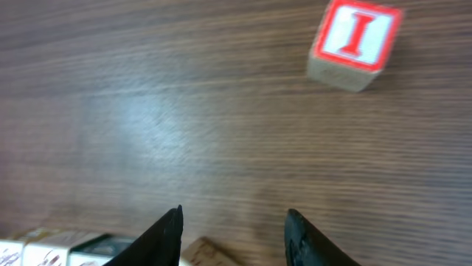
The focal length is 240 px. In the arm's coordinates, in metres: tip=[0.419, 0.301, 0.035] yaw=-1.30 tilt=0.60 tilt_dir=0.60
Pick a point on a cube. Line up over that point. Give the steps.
Cube: at (351, 49)
Going straight down, the gripper lands at: (250, 202)
Offset right in the picture: about 0.050 m
Offset up in the picture: about 0.073 m
Picture right, in the arm's axes = (cos(yaw), sin(yaw)) = (cos(-1.30), sin(-1.30)) = (0.267, -0.964)
Picture up, in the arm's axes = (-sin(yaw), cos(yaw)) = (0.964, 0.267)
Move = offset right * picture right + offset up * picture up = 0.050 * (0.267, -0.964) + 0.073 * (0.964, 0.267) = (0.084, -0.029) m
New position = tip + move = (0.419, 0.301) + (0.084, -0.029) = (0.503, 0.272) m
Distance to move = sqrt(0.084^2 + (-0.029)^2) = 0.089 m
Lined up already (within 0.02 m)? 0.089 >= 0.02, so no
